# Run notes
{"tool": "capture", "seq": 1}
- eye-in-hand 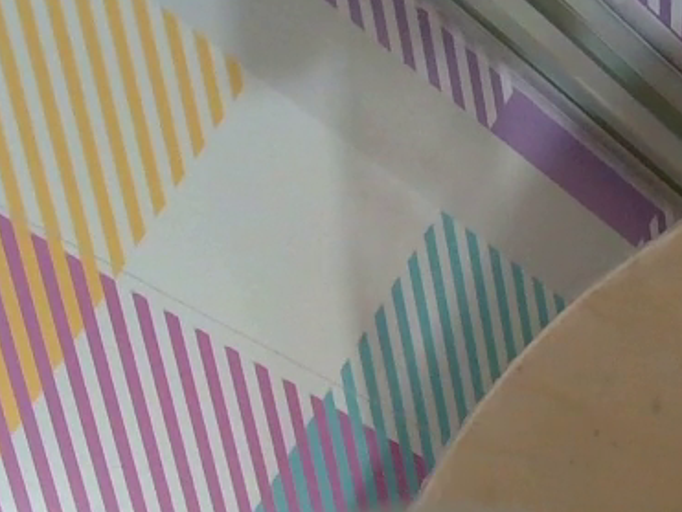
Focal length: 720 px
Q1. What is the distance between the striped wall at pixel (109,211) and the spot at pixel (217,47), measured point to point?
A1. 0.069 m

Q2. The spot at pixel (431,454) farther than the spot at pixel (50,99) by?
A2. 0.038 m

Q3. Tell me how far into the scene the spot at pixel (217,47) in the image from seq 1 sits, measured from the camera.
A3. 0.264 m

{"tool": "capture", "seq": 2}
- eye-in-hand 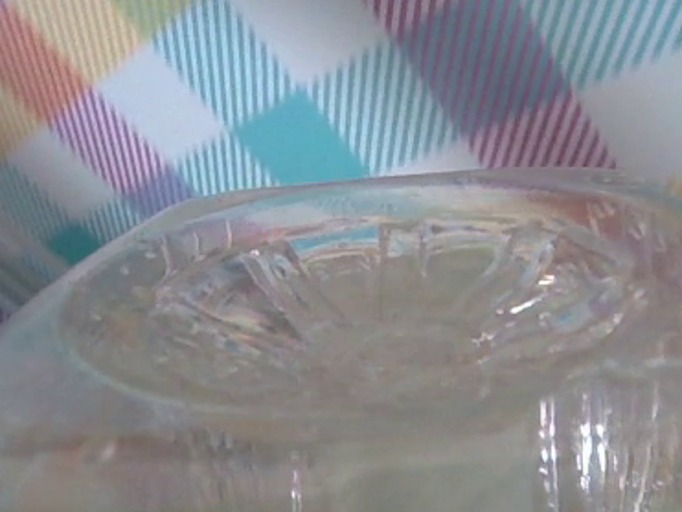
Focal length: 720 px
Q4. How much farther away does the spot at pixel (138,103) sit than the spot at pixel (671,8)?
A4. 0.222 m

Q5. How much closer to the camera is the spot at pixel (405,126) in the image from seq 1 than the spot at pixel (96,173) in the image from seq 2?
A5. 0.415 m

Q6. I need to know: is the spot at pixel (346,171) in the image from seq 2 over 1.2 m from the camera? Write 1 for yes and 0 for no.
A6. 0

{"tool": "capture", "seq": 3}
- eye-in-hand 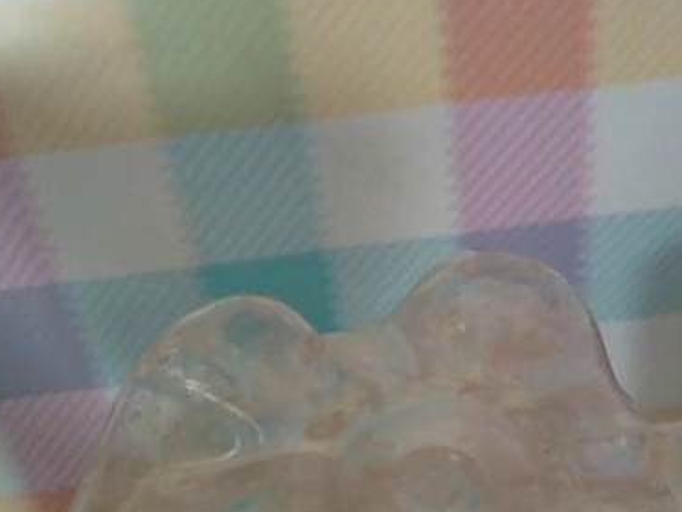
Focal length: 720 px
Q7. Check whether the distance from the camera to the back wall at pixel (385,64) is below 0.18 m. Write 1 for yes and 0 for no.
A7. 0

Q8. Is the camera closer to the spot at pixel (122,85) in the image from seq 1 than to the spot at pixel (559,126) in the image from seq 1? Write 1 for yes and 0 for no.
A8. 1

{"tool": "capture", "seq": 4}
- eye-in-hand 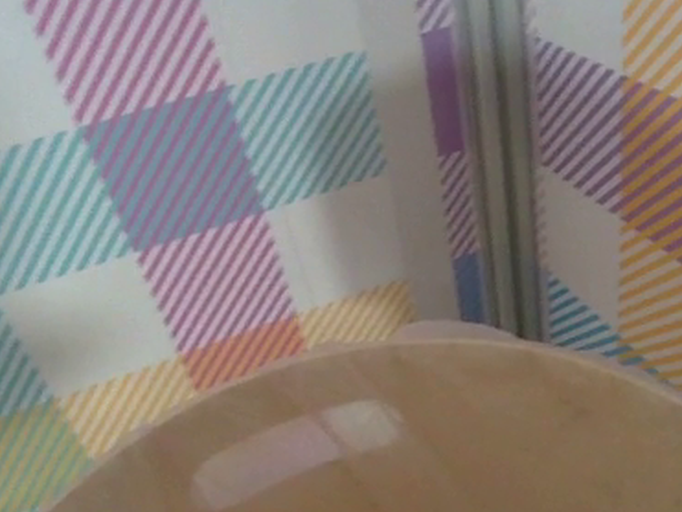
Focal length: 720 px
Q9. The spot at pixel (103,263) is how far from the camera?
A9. 0.477 m

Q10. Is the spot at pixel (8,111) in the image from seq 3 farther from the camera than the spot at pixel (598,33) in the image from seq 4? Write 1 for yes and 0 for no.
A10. 1

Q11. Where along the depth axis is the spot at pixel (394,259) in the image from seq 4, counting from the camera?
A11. 0.540 m

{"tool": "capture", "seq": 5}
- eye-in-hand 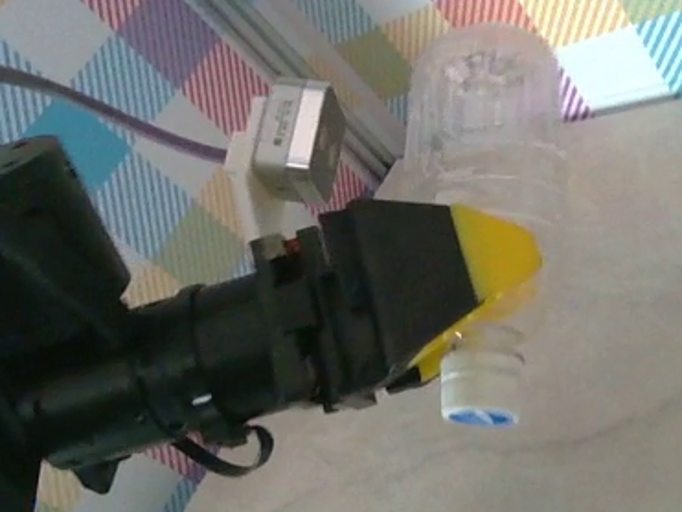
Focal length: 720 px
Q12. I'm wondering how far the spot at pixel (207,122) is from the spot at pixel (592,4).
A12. 0.450 m

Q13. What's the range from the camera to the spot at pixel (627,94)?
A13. 0.654 m

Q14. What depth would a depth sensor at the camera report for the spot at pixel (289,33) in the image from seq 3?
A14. 0.419 m

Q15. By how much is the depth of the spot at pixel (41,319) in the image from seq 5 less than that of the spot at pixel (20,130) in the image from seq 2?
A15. 0.444 m

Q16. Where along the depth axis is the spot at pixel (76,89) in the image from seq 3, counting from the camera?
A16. 0.434 m

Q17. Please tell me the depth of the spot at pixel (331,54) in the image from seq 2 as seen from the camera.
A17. 0.501 m

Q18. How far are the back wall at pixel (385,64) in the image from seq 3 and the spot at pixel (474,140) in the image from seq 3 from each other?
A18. 0.073 m

